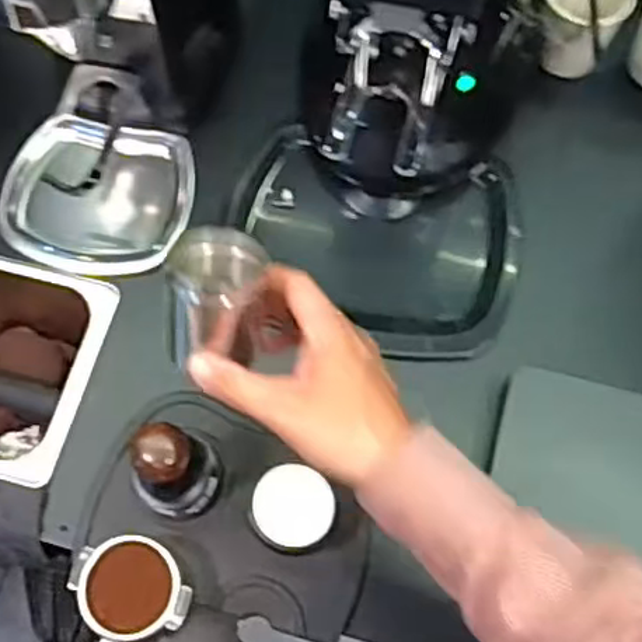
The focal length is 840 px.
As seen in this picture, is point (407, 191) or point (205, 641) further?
point (205, 641)

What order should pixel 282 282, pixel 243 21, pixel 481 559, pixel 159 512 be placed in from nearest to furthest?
pixel 481 559 < pixel 282 282 < pixel 159 512 < pixel 243 21

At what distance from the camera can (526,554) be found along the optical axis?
0.42m

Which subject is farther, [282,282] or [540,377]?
[540,377]

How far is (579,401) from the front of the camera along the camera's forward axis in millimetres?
624

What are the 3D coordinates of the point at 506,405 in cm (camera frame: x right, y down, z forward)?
(13.7, 6.3, 63.0)

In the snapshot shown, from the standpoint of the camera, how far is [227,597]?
599mm

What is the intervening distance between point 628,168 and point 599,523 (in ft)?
0.98

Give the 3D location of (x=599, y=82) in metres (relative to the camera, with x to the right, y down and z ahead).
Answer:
(0.247, -0.213, 0.762)

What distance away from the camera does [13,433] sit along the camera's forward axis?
29.30 inches

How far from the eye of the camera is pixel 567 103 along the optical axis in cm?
75.8

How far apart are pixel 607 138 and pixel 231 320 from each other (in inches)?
16.32

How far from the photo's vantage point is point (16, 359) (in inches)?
30.76

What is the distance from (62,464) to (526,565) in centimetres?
37.3

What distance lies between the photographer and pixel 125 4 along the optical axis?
2.058 ft

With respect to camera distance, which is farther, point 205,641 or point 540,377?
point 205,641

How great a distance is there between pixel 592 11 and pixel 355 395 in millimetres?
423

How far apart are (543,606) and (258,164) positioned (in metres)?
0.46

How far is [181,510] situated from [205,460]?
1.70 inches

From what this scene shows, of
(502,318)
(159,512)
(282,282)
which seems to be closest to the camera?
(282,282)

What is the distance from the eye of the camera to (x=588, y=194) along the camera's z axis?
27.83 inches

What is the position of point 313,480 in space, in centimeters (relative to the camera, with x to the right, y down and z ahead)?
(-0.6, 11.0, 58.1)

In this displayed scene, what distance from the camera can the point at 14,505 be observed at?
0.63m
